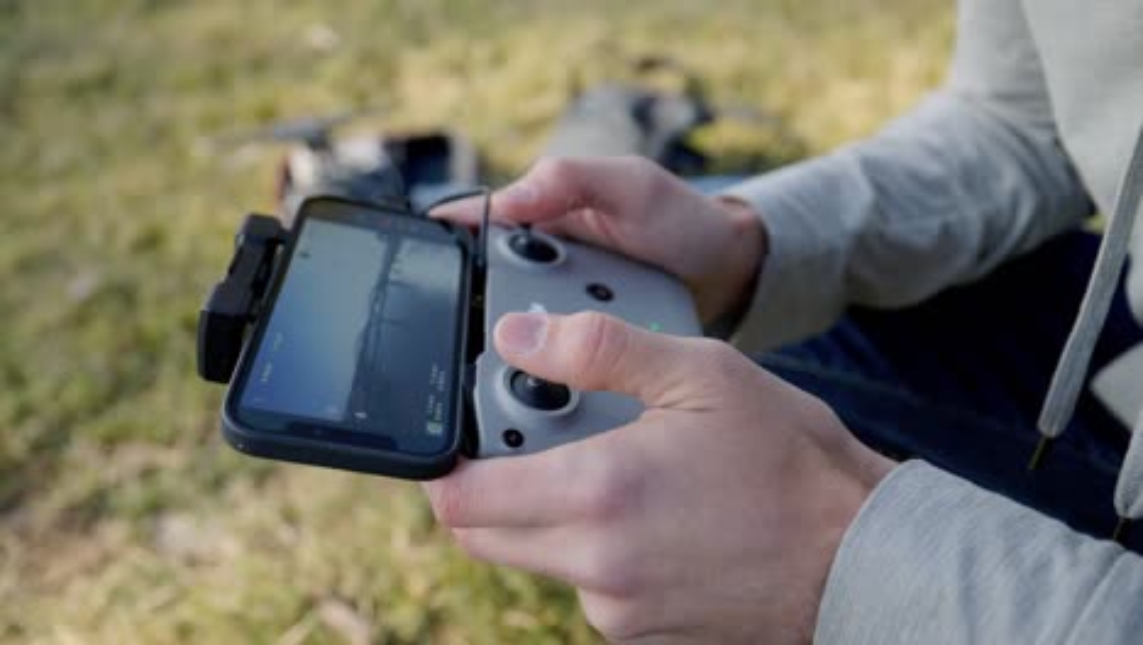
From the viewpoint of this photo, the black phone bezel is 68 cm away.
